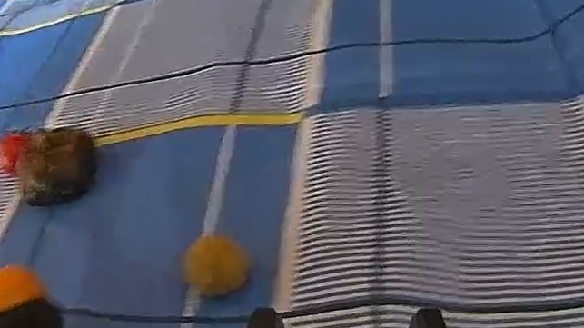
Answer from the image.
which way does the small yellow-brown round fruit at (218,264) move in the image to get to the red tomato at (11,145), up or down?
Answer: up
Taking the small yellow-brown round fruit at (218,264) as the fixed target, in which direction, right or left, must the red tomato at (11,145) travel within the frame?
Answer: right
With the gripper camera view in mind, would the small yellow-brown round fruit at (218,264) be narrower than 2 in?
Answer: yes
